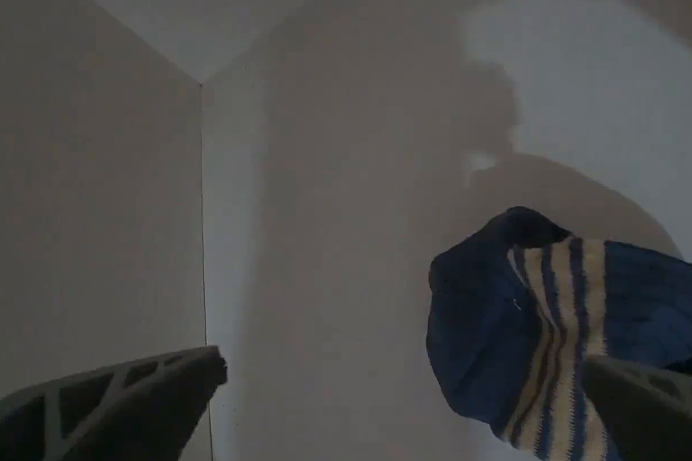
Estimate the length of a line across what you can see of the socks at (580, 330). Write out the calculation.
True size ~ 8.3 cm
Endpoints: (538, 459), (611, 240)
Size in pixels = sqrt((611 - 538)**2 + (459 - 240)**2) = 231 px
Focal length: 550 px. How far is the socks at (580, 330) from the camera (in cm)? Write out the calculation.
Distance = focal length * true size / size in pixels = 550 * 8.3 / 231 = 19.8 cm
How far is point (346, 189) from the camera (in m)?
0.368
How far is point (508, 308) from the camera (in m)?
0.222
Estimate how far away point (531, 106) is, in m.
0.312
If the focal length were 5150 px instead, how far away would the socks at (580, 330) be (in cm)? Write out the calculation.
Distance = focal length * true size / size in pixels = 5150 * 8.3 / 231 = 185.0 cm
